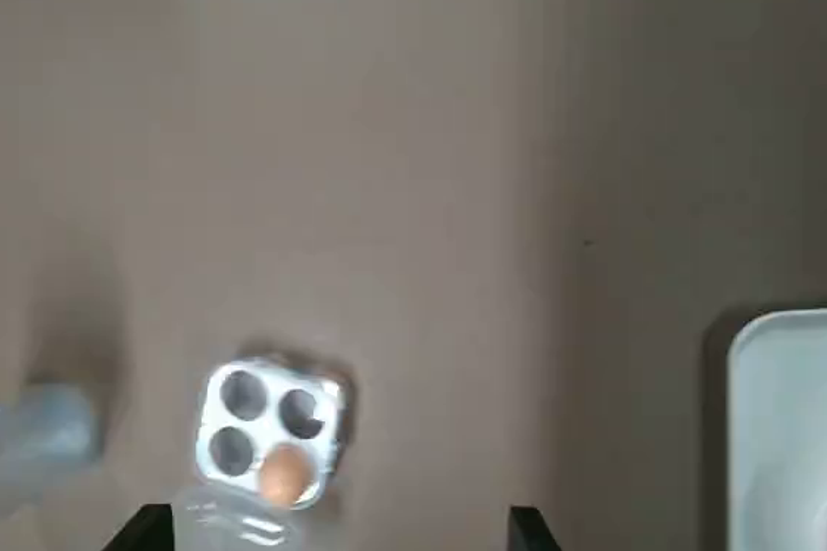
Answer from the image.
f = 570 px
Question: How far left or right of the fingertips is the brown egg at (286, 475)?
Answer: Left: 6.1 cm.

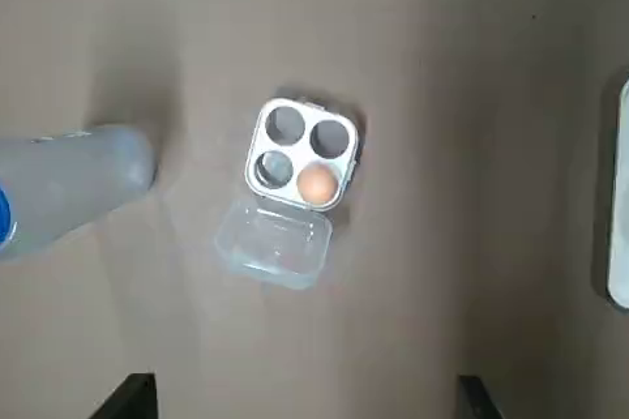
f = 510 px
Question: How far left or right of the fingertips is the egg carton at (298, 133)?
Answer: Left: 3.8 cm.

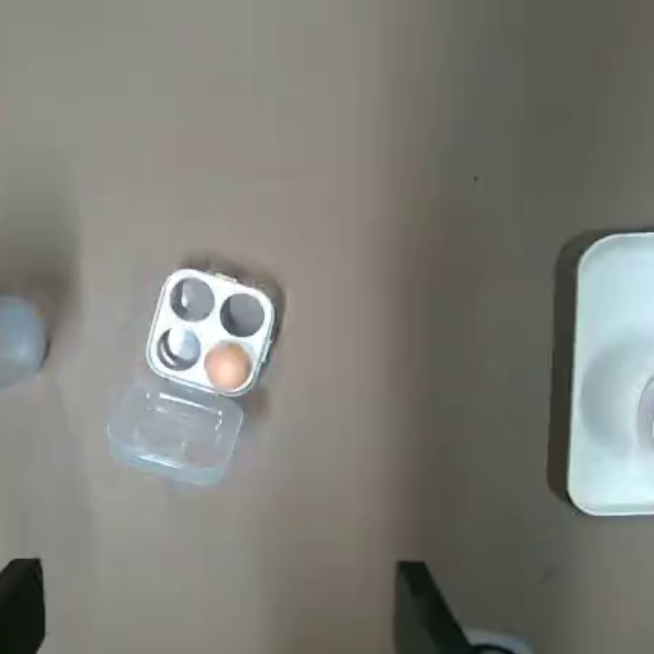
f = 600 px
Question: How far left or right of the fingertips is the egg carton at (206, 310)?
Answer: Left: 4.3 cm.

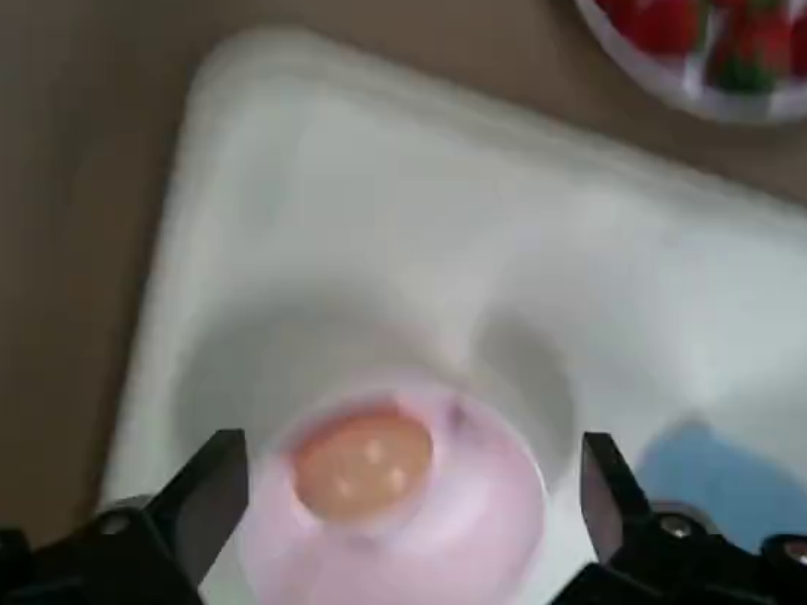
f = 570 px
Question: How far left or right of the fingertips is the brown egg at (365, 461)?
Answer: Left: 2.6 cm.

